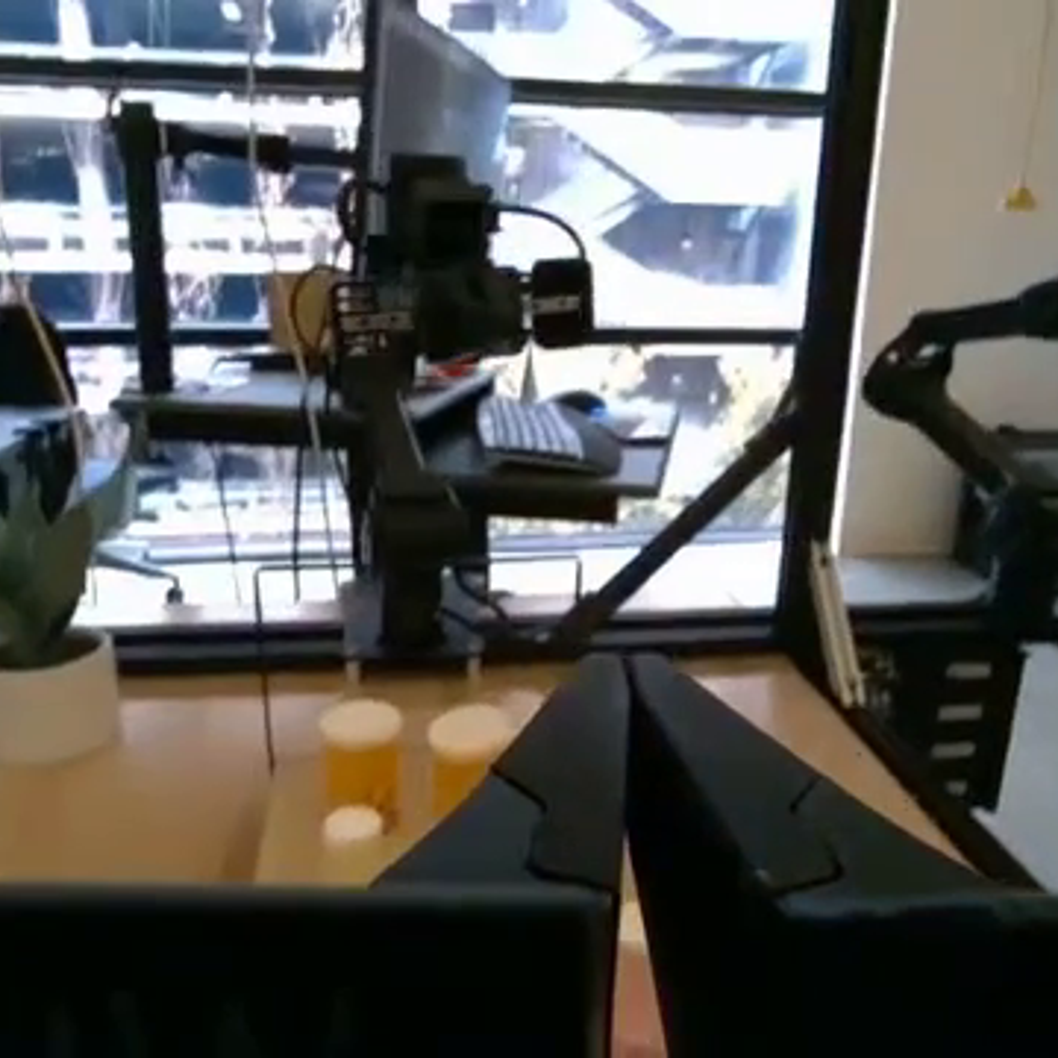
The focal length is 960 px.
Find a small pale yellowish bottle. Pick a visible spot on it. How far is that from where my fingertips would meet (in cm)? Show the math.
Where the fingertips would meet: pixel (628, 703), depth ~ 11.0 cm
Small pale yellowish bottle: pixel (360, 724), depth ~ 53.1 cm
Forward = object depth - fingertip depth = 53.1 - 11.0 = 42.1 cm
Right of the fingertips ~ -11.1 cm
Down from the fingertips ~ 8.5 cm
Straight-line distance = sqrt(forward**2 + right**2 + down**2) = sqrt(42.1**2 + (-11.1)**2 + 8.5**2) = 44.4 cm
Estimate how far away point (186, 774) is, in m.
0.673
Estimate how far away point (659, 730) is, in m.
0.086
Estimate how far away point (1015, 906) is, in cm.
3.6
